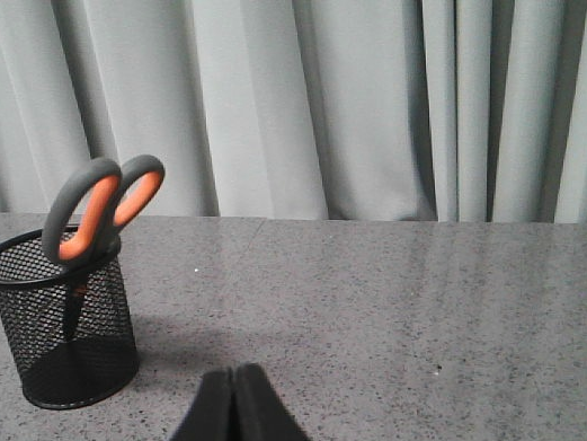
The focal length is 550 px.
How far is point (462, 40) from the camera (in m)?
0.54
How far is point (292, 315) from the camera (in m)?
0.45
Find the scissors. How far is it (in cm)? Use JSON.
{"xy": [109, 213], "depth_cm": 30.3}
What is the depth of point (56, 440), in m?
0.34
